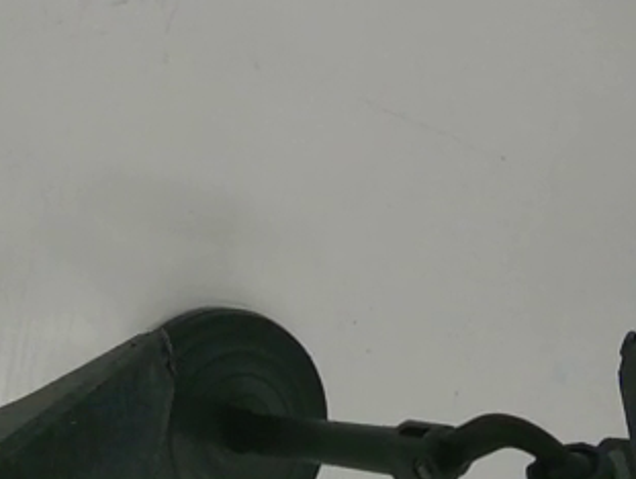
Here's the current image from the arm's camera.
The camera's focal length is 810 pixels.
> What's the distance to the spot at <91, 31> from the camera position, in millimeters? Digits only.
367
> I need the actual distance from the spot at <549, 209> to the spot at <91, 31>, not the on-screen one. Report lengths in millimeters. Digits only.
334
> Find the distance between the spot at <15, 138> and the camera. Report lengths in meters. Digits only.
0.343
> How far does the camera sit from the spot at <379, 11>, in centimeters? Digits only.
47.7
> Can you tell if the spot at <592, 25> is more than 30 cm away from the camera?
yes
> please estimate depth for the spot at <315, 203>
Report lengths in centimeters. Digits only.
43.4
